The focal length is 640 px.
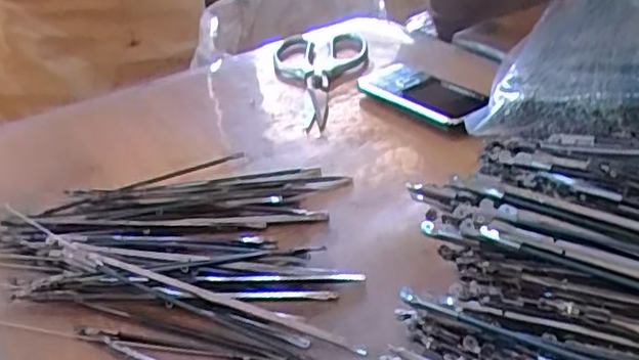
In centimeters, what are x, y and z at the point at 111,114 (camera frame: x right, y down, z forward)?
(-20.8, -6.6, 64.2)

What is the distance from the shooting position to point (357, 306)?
0.358 m

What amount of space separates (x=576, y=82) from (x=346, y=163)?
174mm

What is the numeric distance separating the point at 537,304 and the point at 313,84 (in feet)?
1.257

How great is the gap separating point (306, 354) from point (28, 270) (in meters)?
0.202

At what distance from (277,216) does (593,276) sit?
0.214 meters

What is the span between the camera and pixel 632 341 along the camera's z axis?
262mm

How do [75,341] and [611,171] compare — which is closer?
[611,171]

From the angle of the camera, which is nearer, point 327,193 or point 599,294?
point 599,294

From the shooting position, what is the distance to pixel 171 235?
419 mm

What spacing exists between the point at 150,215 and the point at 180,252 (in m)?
0.052

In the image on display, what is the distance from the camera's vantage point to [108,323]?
0.364 metres

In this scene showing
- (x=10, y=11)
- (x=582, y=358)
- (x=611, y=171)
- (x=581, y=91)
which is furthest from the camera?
(x=10, y=11)

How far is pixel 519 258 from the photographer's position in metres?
0.288

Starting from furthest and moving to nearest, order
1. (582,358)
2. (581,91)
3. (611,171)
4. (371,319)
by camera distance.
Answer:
(581,91), (371,319), (611,171), (582,358)

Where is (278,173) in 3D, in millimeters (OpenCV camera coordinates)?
(-31, -5, 477)

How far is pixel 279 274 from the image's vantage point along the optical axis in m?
0.376

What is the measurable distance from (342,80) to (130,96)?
219 millimetres

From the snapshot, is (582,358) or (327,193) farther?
(327,193)

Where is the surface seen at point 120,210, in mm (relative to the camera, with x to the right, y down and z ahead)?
(-140, 21, 452)

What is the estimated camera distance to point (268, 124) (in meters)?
0.560

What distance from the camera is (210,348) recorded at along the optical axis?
13.39 inches

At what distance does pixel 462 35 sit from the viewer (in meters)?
0.680
